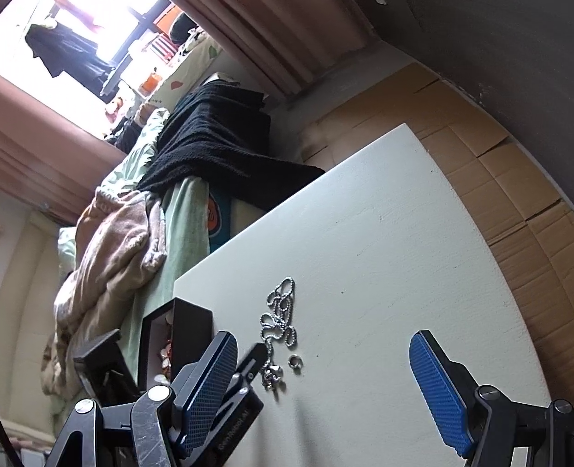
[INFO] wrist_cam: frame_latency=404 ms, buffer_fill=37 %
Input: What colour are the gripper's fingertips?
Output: Blue
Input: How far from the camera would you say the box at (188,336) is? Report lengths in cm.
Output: around 31.1 centimetres
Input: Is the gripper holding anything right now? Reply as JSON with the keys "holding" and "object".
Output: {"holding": false, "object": null}
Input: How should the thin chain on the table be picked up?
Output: Pinch it gently by one end and lift slowly so the chain doesn't tangle or snap.
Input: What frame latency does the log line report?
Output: The log line reports a frame latency of 404 ms.
